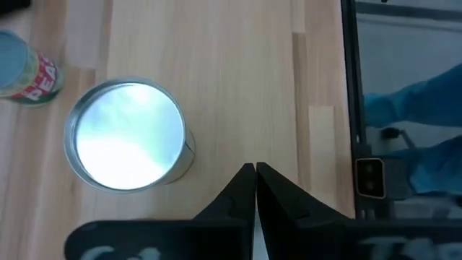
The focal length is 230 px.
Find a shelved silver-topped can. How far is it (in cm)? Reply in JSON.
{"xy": [127, 135], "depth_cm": 13.3}
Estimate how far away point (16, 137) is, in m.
0.260
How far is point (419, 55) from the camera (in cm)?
132.5
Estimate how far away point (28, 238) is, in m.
0.245
